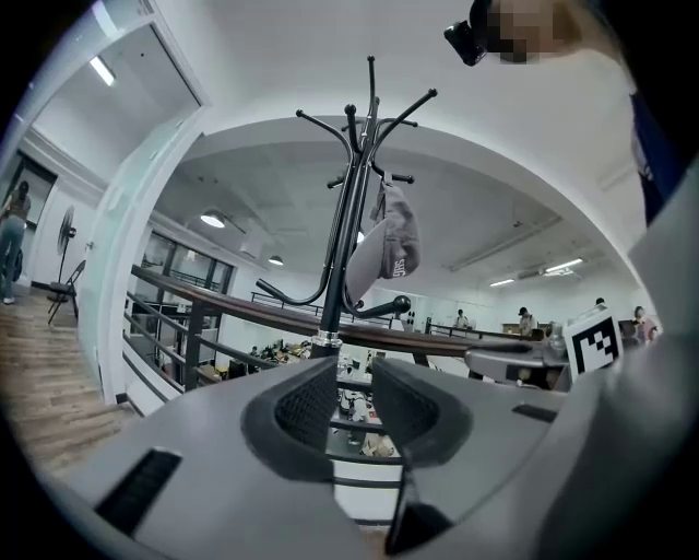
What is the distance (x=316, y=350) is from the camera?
0.248 m

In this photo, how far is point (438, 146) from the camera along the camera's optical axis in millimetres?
856

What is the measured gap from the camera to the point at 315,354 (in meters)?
0.248

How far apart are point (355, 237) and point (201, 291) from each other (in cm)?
83.7

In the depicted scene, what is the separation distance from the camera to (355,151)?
0.997 ft

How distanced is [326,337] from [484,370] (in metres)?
0.226

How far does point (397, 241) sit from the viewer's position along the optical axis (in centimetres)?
27.3

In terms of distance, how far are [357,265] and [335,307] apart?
0.254 ft

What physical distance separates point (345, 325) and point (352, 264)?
0.398m

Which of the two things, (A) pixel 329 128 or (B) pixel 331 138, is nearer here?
(A) pixel 329 128

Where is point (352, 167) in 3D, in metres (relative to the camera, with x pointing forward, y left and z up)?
(0.325, -0.001, 0.247)

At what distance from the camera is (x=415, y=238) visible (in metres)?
0.282

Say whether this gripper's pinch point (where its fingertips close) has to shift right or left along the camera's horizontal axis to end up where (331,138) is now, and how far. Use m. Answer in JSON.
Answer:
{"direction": "left", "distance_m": 0.153}

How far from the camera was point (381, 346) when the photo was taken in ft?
1.907

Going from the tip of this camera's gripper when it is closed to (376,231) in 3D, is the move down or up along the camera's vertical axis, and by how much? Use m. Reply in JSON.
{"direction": "up", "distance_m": 0.132}

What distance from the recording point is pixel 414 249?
286 millimetres

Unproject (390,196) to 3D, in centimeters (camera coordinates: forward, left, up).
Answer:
(27.1, -6.9, 14.8)

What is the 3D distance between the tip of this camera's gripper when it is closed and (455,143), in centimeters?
135.0

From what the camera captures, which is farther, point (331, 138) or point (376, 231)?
point (331, 138)

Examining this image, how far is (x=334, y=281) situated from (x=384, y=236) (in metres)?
0.111

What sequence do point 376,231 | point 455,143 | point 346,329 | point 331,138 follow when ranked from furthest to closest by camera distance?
1. point 331,138
2. point 455,143
3. point 346,329
4. point 376,231

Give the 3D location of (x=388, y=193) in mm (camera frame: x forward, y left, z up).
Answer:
(274, -65, 155)

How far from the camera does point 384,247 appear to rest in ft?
0.883

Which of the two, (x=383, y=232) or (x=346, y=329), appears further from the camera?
(x=346, y=329)

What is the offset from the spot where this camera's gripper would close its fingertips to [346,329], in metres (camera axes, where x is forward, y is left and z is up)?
(0.486, 0.027, -0.134)

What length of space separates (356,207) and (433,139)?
3.518 ft

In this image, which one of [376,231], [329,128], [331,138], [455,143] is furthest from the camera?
[331,138]
